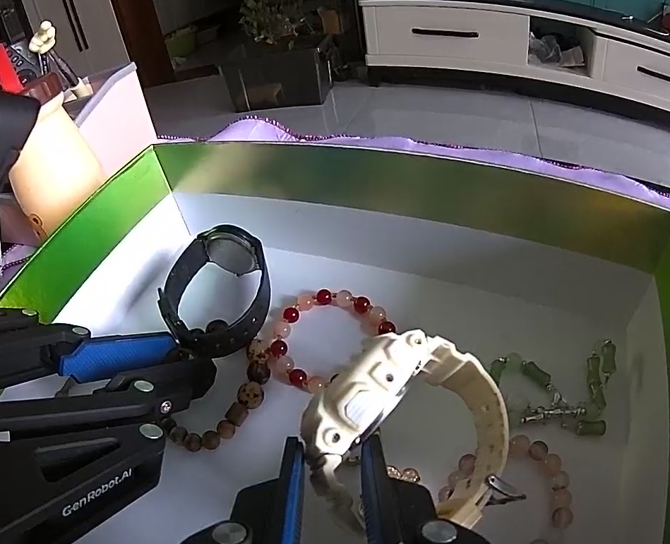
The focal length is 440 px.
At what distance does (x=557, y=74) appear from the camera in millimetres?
1325

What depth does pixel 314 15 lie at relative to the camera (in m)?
1.541

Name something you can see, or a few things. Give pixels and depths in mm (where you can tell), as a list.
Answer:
- cream watch (378, 390): 106 mm
- pink bead bracelet (547, 486)

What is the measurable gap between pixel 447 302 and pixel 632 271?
3.62 inches

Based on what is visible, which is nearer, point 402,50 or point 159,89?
point 402,50

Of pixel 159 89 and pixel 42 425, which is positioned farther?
pixel 159 89

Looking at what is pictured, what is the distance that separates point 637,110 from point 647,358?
1.687m

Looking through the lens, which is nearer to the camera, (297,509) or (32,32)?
(297,509)

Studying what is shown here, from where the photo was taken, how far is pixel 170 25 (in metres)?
2.492

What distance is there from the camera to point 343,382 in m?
0.108

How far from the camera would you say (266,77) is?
1506 mm

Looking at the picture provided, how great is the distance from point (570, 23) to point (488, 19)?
0.311 m

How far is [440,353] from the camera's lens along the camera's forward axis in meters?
0.124

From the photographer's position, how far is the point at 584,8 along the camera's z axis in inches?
49.13

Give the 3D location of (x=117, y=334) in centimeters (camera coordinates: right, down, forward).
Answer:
(-12.5, 3.2, 22.6)

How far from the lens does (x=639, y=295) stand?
16.6 cm

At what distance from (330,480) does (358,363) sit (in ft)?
0.101

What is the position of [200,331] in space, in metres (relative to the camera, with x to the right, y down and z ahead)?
(-0.064, 0.027, 0.198)
